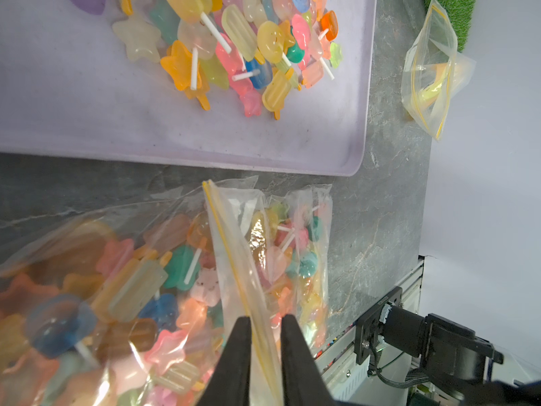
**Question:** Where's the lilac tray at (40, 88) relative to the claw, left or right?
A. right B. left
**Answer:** B. left

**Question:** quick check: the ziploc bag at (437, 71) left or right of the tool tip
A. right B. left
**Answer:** A. right

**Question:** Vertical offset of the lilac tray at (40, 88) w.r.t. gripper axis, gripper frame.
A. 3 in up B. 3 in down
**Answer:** A. 3 in up

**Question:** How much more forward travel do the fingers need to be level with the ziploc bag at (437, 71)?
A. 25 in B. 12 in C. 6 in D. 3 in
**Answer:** B. 12 in

